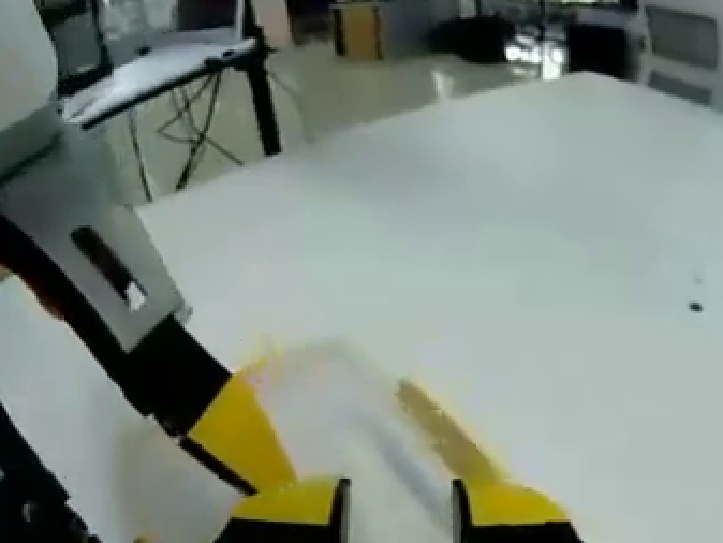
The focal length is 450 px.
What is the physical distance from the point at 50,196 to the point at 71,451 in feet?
0.717

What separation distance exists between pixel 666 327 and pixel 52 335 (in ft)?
1.586

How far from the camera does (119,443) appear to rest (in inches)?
9.35

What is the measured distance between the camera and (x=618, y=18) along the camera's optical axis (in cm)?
340.0

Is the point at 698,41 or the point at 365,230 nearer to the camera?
the point at 365,230

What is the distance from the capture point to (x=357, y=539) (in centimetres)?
18.1

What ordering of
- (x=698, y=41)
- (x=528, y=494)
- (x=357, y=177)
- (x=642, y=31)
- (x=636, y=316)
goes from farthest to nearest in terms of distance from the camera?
1. (x=642, y=31)
2. (x=698, y=41)
3. (x=357, y=177)
4. (x=636, y=316)
5. (x=528, y=494)

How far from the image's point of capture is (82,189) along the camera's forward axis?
0.103 meters

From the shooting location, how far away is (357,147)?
1.865 feet

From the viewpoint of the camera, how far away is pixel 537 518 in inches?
3.13

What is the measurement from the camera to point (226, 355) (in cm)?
29.1

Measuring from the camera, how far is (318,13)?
482.8cm

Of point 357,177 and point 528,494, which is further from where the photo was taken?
point 357,177

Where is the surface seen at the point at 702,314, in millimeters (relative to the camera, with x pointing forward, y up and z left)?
(252, -29, -237)

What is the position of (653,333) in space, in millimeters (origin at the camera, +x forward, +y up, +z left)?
(249, -40, -188)

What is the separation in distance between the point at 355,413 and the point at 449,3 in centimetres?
532.2

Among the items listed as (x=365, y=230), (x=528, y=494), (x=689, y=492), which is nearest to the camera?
(x=528, y=494)

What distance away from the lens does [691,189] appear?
39.2cm

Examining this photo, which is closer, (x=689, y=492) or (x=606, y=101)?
(x=689, y=492)

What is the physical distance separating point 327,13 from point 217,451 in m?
5.695

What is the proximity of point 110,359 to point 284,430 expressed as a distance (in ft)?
0.495

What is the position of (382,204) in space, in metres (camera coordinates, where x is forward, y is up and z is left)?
(0.429, 0.063, -0.020)

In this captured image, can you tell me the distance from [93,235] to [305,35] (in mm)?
5589
